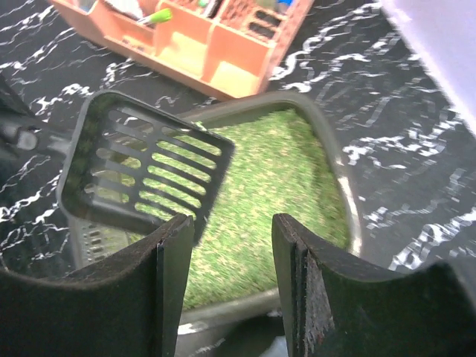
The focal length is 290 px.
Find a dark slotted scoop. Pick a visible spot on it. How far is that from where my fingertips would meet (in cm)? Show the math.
Where the fingertips would meet: pixel (222, 214), depth ≈ 14.9 cm
Dark slotted scoop: pixel (159, 148), depth ≈ 23.4 cm
Ahead = object depth - fingertip depth = 23.4 - 14.9 = 8.5 cm
Right of the fingertips ≈ -5.5 cm
Down from the fingertips ≈ -4.3 cm
Straight-line distance = sqrt(ahead^2 + right^2 + down^2) = sqrt(8.5^2 + (-5.5)^2 + (-4.3)^2) = 11.0 cm
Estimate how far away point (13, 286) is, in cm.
4.5
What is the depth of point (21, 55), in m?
0.48
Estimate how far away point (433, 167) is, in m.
0.42
